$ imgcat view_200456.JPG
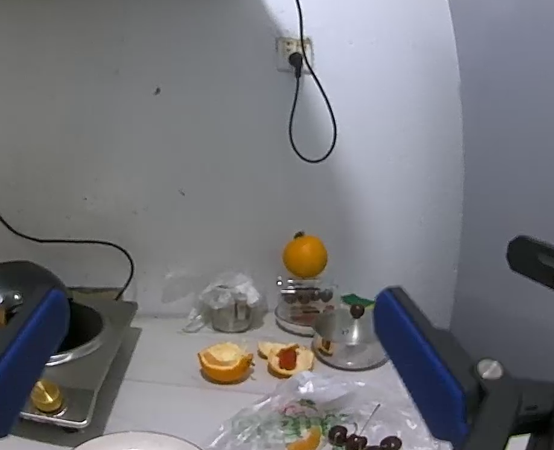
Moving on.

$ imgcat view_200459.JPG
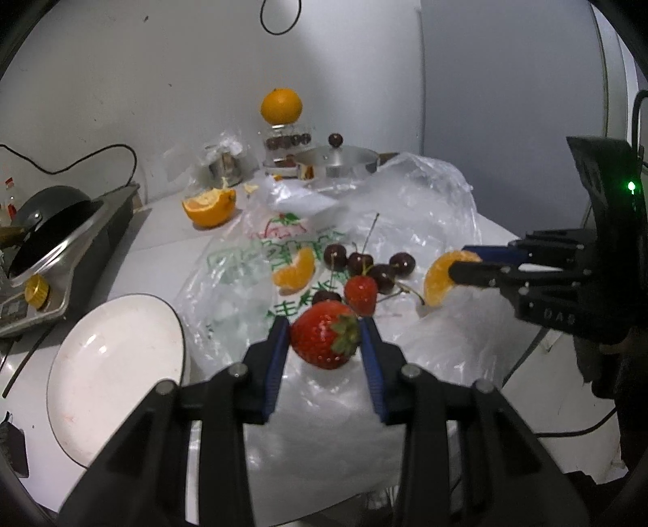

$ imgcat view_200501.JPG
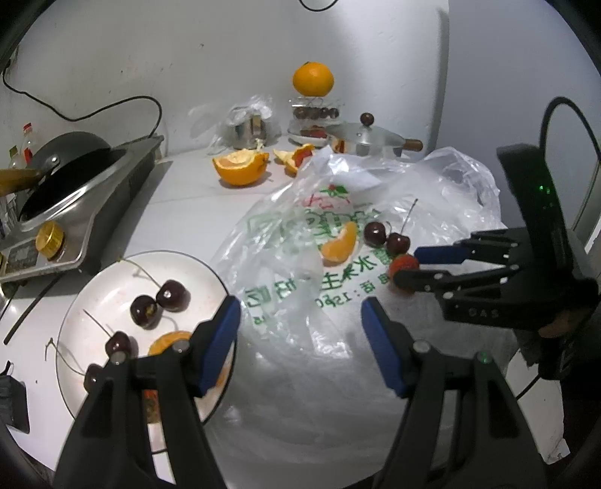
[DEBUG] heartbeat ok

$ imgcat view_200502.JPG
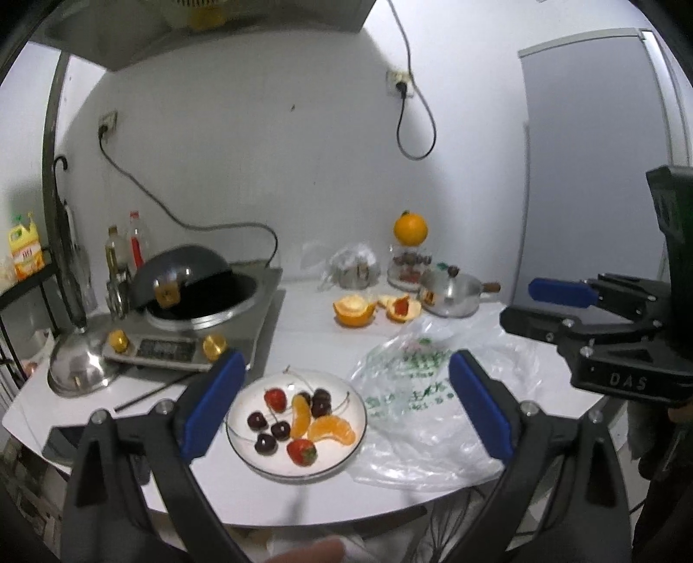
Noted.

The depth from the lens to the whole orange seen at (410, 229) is 68 centimetres.
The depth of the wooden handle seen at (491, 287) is 61 centimetres.
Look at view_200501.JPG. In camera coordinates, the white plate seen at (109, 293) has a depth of 17 centimetres.
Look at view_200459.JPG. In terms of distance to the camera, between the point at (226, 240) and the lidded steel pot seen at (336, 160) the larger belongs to the lidded steel pot seen at (336, 160).
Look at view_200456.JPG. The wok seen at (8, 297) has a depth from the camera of 49 centimetres.
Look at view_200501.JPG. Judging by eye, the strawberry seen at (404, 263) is 20 centimetres from the camera.
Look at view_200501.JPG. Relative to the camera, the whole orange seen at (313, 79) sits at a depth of 41 centimetres.
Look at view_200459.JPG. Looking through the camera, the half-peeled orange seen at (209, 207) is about 34 centimetres away.
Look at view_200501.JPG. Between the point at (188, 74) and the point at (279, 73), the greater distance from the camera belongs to the point at (279, 73).
